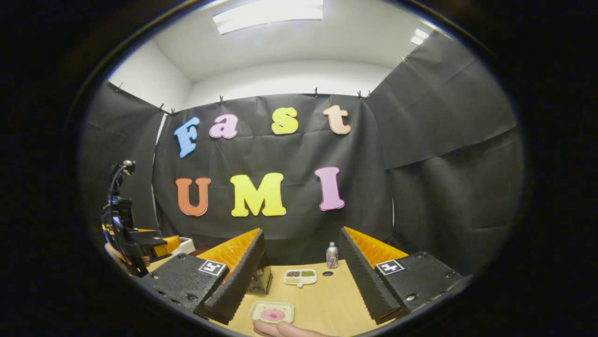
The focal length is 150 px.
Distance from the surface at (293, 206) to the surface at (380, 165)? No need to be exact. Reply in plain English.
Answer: ~706 millimetres
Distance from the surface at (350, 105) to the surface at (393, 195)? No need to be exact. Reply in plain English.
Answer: 880 millimetres or so.
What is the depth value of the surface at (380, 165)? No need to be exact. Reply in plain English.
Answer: It's 993 millimetres away.
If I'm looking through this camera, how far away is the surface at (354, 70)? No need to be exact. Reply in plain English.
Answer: I'd say 1649 millimetres.
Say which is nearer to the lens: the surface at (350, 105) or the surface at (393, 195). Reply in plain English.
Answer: That would be the surface at (393, 195).
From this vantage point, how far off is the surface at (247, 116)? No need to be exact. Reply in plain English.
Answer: The surface at (247, 116) sits about 1021 millimetres away.
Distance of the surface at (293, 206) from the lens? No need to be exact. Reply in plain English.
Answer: About 894 millimetres.
